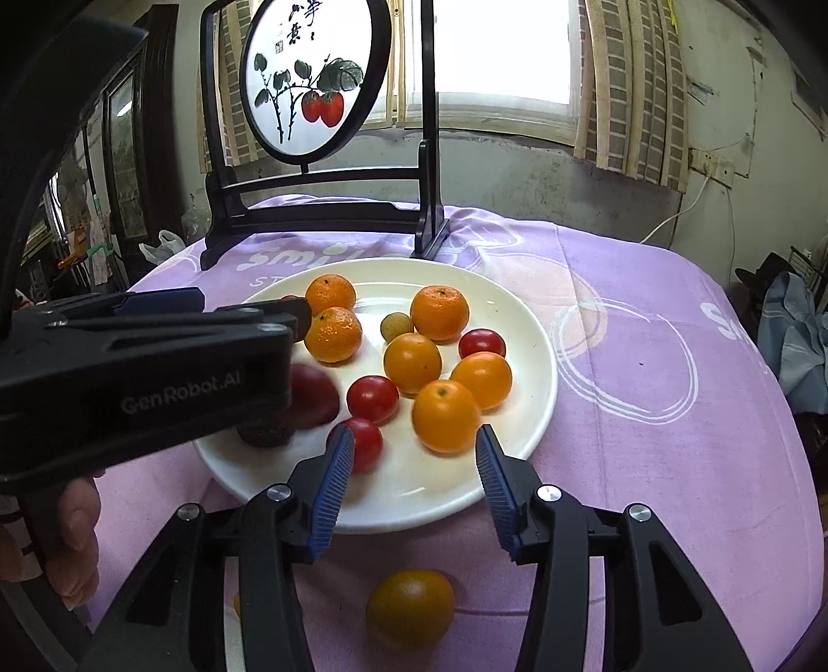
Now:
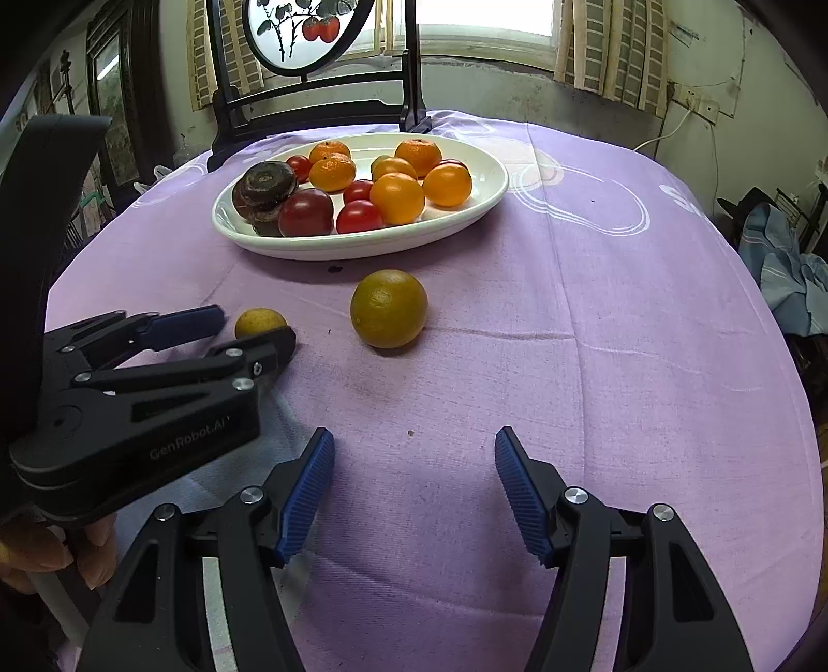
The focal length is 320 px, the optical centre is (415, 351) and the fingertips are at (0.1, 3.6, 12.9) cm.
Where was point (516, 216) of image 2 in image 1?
[559, 409]
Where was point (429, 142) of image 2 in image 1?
[454, 295]
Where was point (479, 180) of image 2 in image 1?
[517, 355]
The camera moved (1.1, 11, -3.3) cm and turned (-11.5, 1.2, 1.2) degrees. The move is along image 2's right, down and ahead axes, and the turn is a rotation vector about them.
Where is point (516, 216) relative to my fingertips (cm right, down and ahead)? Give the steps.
Same point in image 1: (559, 409)
Lens distortion: too large to triangulate
Depth ~ 23.4 cm
Right of the camera ~ 8.2 cm
Down from the camera ~ -11.0 cm
From the fingertips = (right, down, depth) - fingertips = (8.2, -11.0, 23.4) - (0.1, 3.6, 12.9) = (8.1, -14.6, 10.5) cm
Between the fingers? no
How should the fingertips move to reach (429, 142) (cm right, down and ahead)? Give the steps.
Same point in image 1: (454, 295)
Lens distortion: too large to triangulate
Depth ~ 25.6 cm
Right of the camera ~ 1.3 cm
Down from the camera ~ -19.9 cm
From the fingertips = (right, down, depth) - fingertips = (1.3, -19.9, 25.6) - (0.1, 3.6, 12.9) = (1.2, -23.5, 12.7) cm
Between the fingers? no
